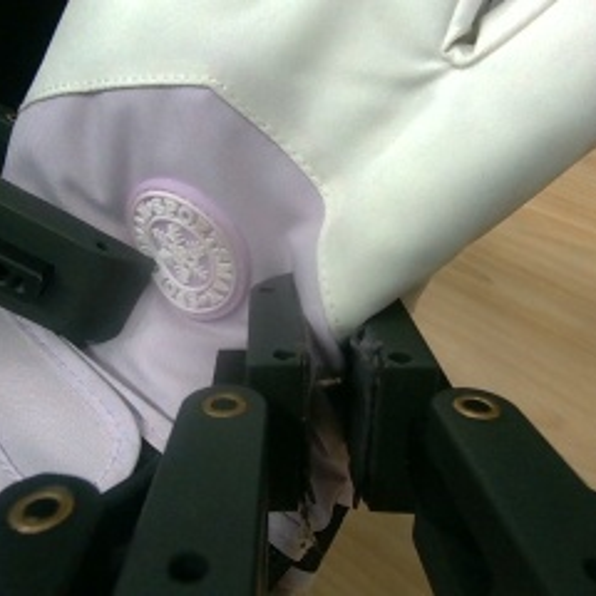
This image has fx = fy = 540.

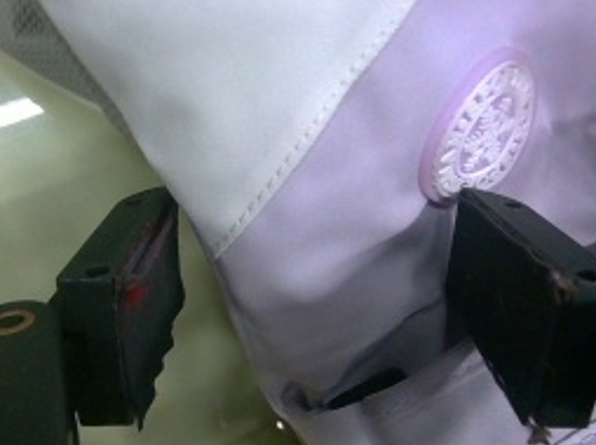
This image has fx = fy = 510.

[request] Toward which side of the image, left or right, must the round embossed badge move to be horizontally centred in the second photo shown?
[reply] left
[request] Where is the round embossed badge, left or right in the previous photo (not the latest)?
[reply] left
